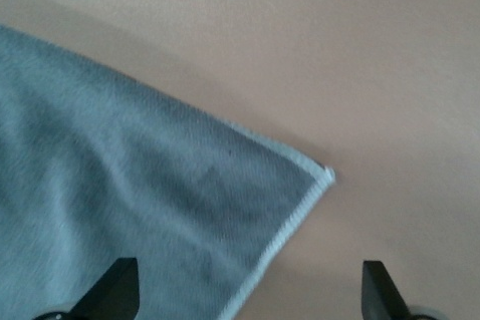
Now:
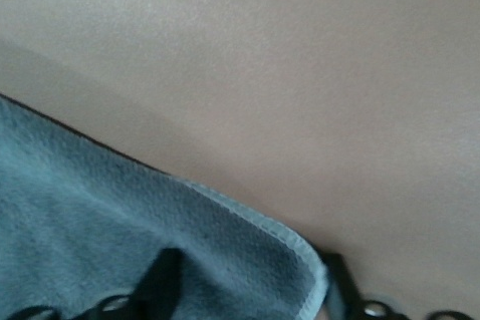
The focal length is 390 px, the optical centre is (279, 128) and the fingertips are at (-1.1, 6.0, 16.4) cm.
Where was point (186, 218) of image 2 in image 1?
[215, 139]
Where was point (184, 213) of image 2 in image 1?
[214, 136]
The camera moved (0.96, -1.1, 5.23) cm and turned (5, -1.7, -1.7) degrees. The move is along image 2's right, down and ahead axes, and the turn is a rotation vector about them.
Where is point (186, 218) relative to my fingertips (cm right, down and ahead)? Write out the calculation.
Match in image 1: (215, 139)
Lens distortion: small
Corrected for the turn = (215, 139) rotated by (-5, 1.7, 1.7) degrees = (226, 171)
Shift in y = 171 - 218 = -47 px
Pixels from centre = 171 - 128 = 43 px
Depth = (focal length * move down - pixels from centre * move ahead) / shift = (390 * (-1.1) - 43 * 5.23) / (-47) = (-429 - 224.89) / (-47) = -653.89 / (-47) = 13.9 cm
Right of the camera = (x - centre x) * depth / focal length = (186 - 279) * 13.9 / 390 = -3.3 cm
Down from the camera = (y - centre y) * depth / focal length = (218 - 128) * 13.9 / 390 = 3.2 cm
Offset = (right, down, depth) - fingertips = (-3.3, 3.2, 13.9) - (-1.1, 6.0, 16.4) = (-2.2, -2.8, -2.5) cm
Is that point where the fingertips would close? no
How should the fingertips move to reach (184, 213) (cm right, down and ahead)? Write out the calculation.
Match in image 1: (214, 136)
Lens distortion: small
Corrected for the turn = (214, 136) rotated by (-5, 1.7, 1.7) degrees = (225, 168)
Shift in y = 168 - 213 = -45 px
Pixels from centre = 168 - 128 = 40 px
Depth = (focal length * move down - pixels from centre * move ahead) / shift = (390 * (-1.1) - 40 * 5.23) / (-45) = (-429 - 209.2) / (-45) = -638.2 / (-45) = 14.2 cm
Right of the camera = (x - centre x) * depth / focal length = (184 - 279) * 14.2 / 390 = -3.5 cm
Down from the camera = (y - centre y) * depth / focal length = (213 - 128) * 14.2 / 390 = 3.1 cm
Offset = (right, down, depth) - fingertips = (-3.5, 3.1, 14.2) - (-1.1, 6.0, 16.4) = (-2.4, -2.9, -2.2) cm
Is that point where the fingertips would close? no
